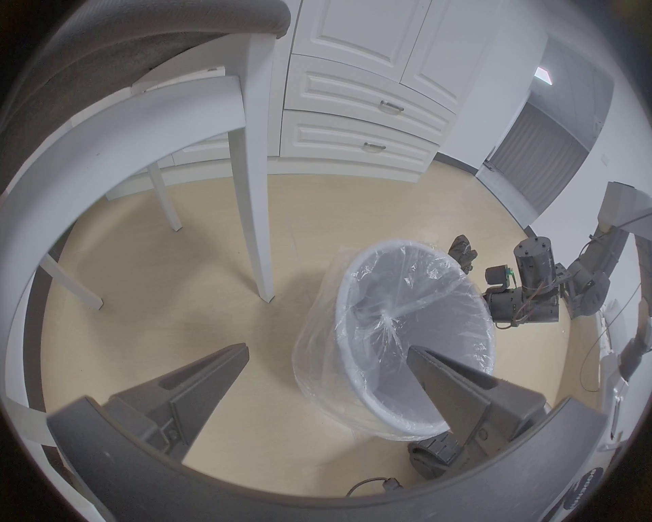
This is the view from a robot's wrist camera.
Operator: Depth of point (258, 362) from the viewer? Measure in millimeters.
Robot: 310 mm
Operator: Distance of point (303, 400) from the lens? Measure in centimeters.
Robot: 28.6 cm
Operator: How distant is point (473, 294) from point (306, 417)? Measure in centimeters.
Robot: 36.3 cm
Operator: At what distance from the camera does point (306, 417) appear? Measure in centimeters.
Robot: 26.8 cm
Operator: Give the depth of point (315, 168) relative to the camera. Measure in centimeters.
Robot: 71.2 cm
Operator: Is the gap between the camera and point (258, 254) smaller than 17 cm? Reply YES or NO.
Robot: NO
